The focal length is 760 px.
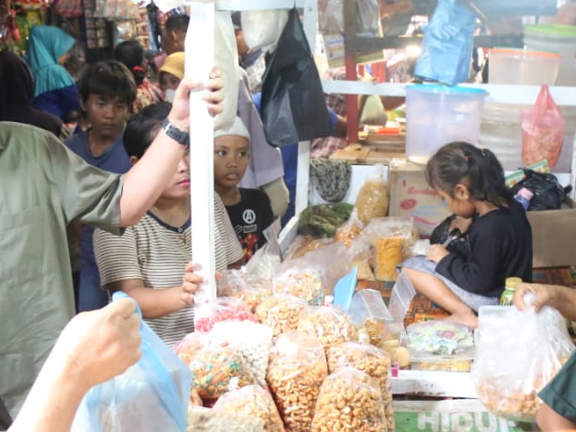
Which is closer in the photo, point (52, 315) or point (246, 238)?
point (52, 315)

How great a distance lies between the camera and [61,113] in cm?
592

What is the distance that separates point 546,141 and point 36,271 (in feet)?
9.74

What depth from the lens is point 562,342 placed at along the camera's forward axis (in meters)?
2.03

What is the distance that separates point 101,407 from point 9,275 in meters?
1.04

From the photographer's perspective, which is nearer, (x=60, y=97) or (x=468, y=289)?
(x=468, y=289)

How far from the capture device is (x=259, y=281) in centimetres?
264

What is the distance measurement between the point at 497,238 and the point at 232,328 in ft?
5.12

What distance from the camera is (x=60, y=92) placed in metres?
5.97

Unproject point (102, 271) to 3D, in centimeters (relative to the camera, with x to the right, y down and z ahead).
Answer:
(-70, 21, 287)

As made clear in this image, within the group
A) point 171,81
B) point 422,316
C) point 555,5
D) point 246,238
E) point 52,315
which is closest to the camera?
point 52,315

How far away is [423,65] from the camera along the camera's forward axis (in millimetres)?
4141

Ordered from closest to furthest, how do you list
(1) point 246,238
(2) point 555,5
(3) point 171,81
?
(1) point 246,238, (3) point 171,81, (2) point 555,5

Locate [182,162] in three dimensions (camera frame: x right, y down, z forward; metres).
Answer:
(-0.39, -0.19, 2.84)

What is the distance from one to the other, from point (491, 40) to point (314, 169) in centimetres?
315

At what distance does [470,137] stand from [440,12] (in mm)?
708

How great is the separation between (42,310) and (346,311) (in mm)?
885

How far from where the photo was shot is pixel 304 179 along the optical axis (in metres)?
4.38

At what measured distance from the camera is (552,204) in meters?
3.95

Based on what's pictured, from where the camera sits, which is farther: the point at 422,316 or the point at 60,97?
the point at 60,97

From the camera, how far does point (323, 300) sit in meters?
2.55

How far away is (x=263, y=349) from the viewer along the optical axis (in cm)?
192

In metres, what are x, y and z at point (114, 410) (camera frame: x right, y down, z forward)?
(-0.28, 0.31, 1.20)
